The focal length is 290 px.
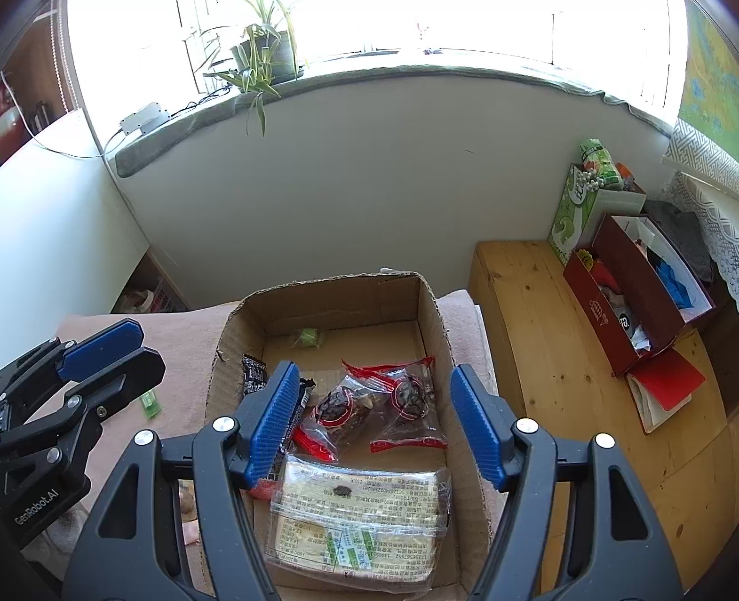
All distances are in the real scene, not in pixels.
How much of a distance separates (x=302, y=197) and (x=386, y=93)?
0.978ft

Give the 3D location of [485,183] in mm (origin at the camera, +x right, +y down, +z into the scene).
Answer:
(261, -263, 579)

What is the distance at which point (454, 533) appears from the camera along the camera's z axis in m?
0.148

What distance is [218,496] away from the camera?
47mm

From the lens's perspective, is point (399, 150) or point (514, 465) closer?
point (514, 465)

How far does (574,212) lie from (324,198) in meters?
0.593

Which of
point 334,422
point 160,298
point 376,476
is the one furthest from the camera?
point 160,298

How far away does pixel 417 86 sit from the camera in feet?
1.393

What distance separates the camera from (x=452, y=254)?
751 mm

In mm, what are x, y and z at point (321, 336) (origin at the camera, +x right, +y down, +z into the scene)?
(-45, 34, 269)

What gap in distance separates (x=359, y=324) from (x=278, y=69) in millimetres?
507

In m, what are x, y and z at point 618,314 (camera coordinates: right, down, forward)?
(0.515, 0.033, 0.434)

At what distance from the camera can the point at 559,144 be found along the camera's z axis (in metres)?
0.474

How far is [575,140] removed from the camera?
0.457 meters

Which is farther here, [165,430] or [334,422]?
[165,430]

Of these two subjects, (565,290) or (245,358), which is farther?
(565,290)

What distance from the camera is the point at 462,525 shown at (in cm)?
14.3

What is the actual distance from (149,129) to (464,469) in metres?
0.924

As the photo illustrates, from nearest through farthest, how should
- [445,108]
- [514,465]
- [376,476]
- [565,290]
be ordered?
[514,465] → [376,476] → [445,108] → [565,290]

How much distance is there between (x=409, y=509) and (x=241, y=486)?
13.0cm

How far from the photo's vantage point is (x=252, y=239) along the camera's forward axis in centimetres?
70.5

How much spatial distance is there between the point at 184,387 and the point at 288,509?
0.191 meters

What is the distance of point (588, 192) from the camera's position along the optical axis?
463 mm
